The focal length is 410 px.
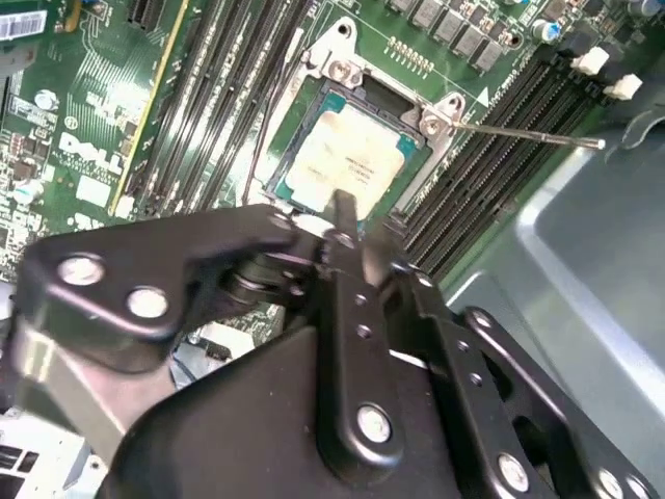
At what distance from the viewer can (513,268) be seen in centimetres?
19.9

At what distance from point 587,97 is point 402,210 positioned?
0.304ft

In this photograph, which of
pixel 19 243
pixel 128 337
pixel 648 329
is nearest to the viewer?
pixel 128 337

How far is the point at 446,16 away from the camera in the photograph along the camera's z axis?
15.3cm

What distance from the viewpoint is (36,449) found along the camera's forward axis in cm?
22.0

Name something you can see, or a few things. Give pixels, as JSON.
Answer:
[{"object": "thin locking lever", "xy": [530, 134]}]

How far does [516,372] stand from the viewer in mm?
102

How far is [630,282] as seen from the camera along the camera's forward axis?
0.15 metres

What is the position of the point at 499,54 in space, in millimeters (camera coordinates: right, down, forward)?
(67, -76, 161)

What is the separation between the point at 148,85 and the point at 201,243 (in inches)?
4.43

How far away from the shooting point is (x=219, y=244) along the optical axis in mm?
91

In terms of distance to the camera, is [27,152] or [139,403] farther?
[27,152]

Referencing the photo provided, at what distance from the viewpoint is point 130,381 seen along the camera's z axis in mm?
64

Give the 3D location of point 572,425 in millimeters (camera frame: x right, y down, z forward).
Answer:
(52, 39, 88)

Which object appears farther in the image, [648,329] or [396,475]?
[648,329]

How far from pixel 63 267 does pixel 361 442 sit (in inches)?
2.07

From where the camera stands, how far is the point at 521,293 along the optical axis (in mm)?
189
